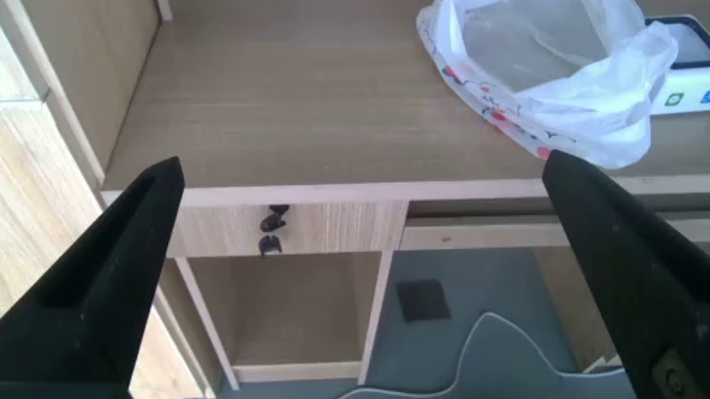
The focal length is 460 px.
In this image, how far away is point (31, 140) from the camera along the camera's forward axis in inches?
14.99

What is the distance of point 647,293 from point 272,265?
98.1 centimetres

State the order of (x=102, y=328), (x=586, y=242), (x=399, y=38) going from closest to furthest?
(x=102, y=328) → (x=586, y=242) → (x=399, y=38)

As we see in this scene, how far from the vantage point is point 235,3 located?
667 millimetres

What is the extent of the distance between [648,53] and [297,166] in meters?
0.344

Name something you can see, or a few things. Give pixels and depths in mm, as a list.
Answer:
- white plastic shopping bag (545,31): 643 mm

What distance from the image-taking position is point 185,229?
510 millimetres

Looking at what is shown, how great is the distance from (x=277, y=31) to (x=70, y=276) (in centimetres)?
59.9

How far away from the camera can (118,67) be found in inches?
19.17

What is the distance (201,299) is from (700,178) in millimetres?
635

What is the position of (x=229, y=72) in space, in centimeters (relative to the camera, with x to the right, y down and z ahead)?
(-15.7, -15.7, 56.7)

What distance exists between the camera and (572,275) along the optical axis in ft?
3.521

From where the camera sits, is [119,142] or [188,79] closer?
[119,142]

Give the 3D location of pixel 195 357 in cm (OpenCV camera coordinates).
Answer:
(-27.6, 27.5, 78.5)

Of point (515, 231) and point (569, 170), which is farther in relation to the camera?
point (515, 231)

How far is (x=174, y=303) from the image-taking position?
663 millimetres

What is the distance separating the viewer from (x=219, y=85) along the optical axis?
0.550 meters

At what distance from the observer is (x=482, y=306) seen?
1139 mm
